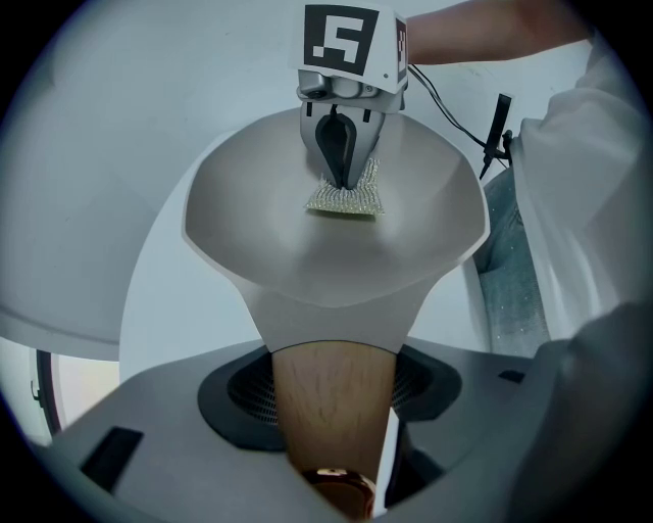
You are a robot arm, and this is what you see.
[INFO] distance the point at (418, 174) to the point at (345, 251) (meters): 0.154
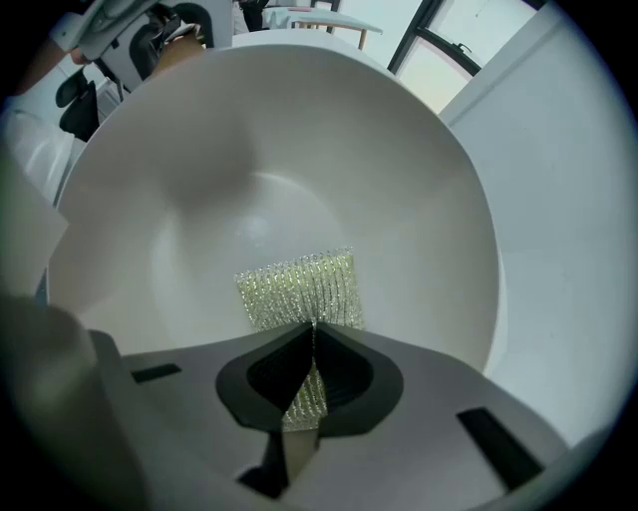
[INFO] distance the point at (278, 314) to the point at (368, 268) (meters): 0.084
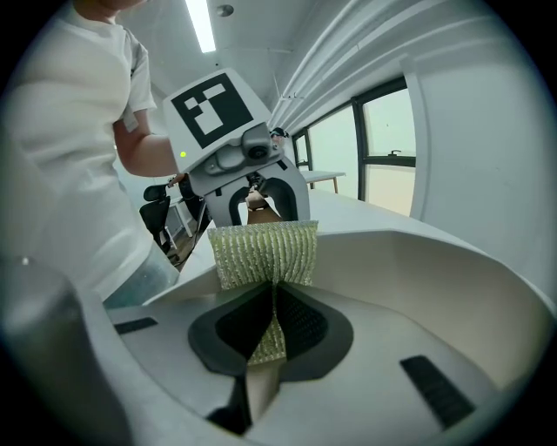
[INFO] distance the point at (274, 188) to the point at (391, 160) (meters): 1.792
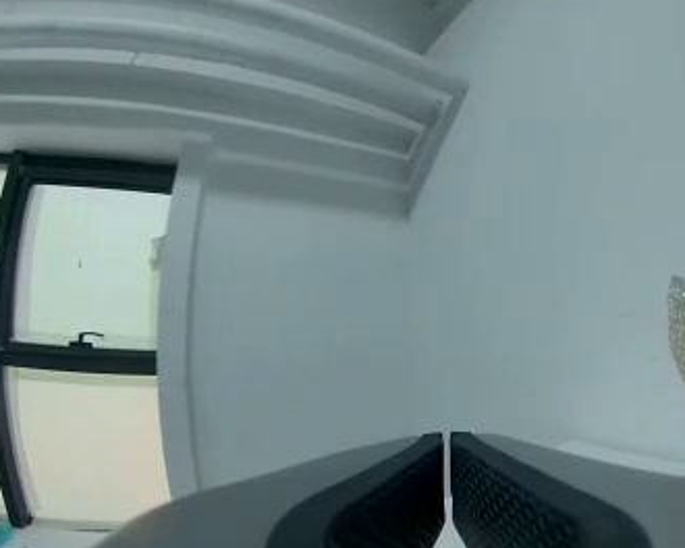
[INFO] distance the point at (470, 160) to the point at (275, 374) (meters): 1.154
